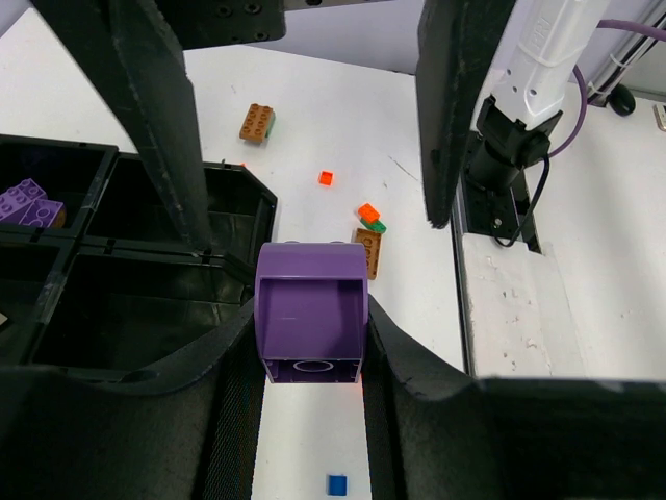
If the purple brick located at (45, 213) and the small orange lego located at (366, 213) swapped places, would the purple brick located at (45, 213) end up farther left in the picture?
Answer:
no
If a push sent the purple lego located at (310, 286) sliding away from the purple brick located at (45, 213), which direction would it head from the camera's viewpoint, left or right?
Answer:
right
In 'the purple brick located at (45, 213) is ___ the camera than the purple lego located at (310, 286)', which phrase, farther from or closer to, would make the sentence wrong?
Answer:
closer to
